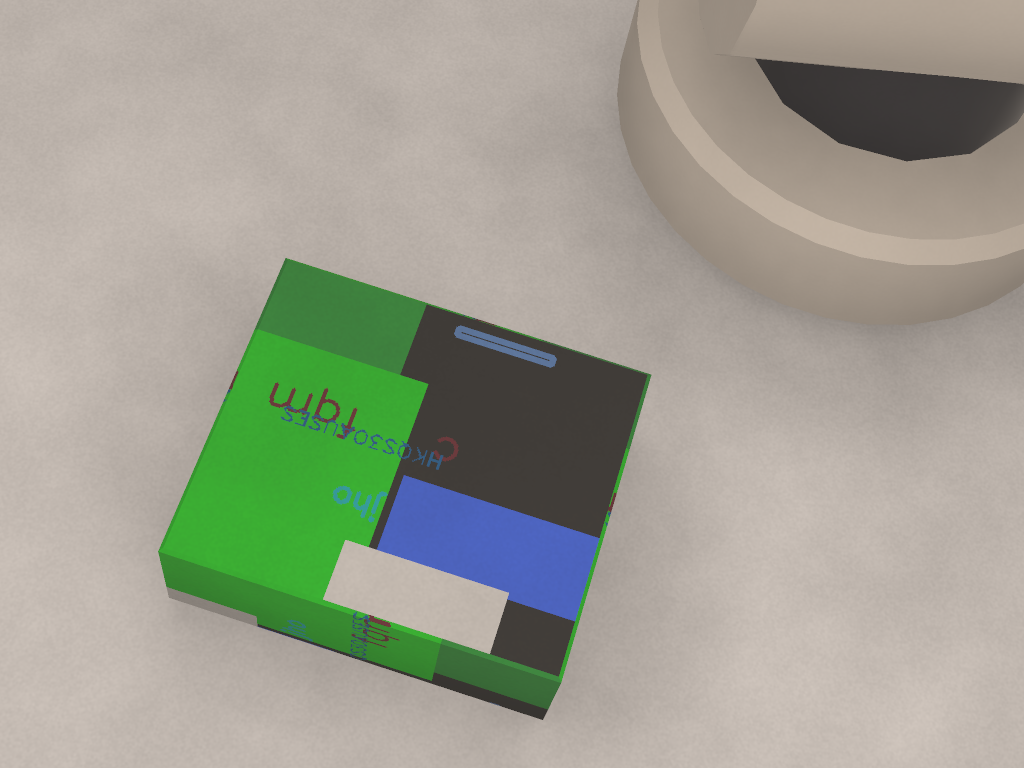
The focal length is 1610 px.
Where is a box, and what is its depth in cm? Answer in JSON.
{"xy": [407, 488], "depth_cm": 31.4}
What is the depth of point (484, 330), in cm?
33.2
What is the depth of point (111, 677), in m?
0.32
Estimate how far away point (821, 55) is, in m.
0.31
